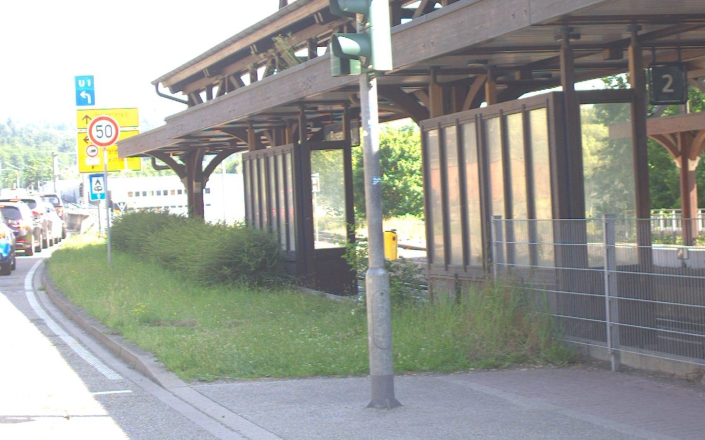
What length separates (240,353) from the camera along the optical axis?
1410 centimetres

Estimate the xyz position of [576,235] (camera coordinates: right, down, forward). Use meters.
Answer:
(1.96, 0.14, 14.33)

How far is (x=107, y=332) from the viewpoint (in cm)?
1733

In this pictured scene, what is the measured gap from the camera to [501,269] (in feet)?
50.1

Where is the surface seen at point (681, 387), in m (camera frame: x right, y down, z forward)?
(2.38, 1.20, 11.81)

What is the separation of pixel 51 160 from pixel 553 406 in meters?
20.6

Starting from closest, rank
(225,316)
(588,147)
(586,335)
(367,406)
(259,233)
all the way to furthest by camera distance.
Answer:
(367,406), (586,335), (588,147), (225,316), (259,233)

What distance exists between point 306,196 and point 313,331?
8428 millimetres

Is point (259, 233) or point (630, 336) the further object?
point (259, 233)

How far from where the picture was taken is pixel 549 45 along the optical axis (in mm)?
16274

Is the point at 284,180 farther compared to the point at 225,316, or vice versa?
the point at 284,180

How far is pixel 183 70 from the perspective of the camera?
38.2 m

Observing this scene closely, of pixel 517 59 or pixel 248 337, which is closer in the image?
pixel 248 337

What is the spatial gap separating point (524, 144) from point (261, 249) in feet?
25.5

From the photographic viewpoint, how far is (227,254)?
75.2 feet

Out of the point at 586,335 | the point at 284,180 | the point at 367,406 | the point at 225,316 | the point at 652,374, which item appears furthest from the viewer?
the point at 284,180

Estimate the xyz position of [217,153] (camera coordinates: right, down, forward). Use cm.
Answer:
(-329, -160, 3977)

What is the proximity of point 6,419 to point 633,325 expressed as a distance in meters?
6.05

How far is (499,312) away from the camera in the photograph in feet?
47.2

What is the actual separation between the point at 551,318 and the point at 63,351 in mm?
5062

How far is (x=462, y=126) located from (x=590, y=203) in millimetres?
3037

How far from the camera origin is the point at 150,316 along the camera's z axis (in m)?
17.4

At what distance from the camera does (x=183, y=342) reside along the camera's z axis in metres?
14.9
